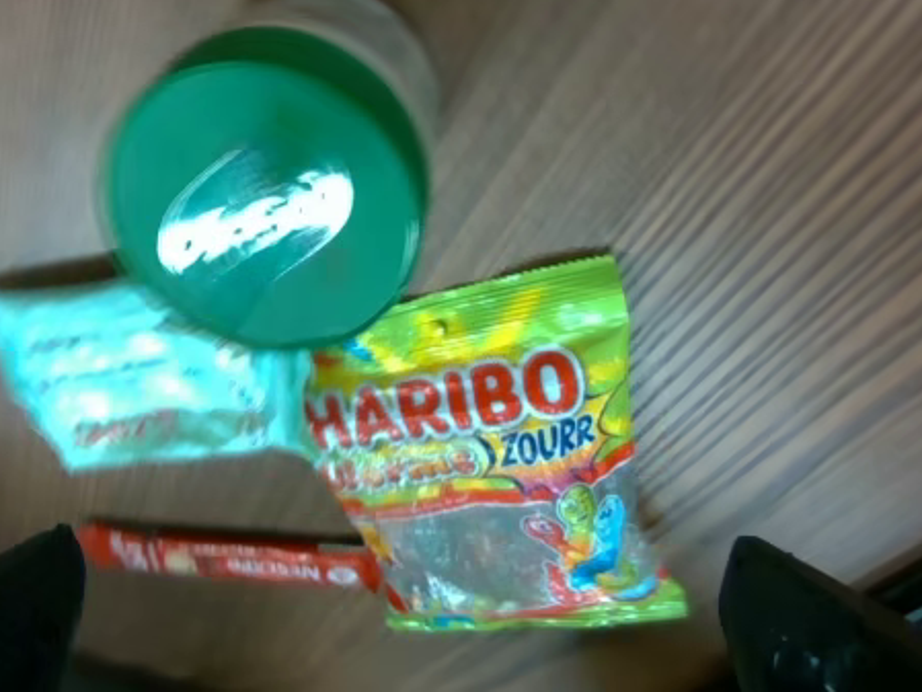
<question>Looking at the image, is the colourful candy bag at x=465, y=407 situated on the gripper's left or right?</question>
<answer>right</answer>
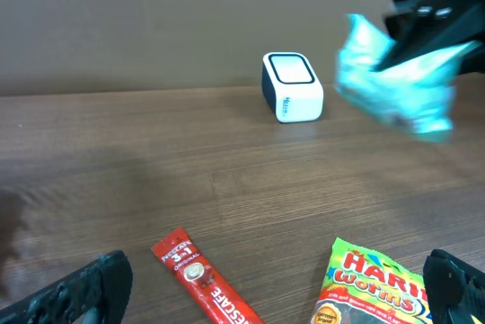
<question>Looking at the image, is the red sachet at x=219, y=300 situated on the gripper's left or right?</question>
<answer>left</answer>
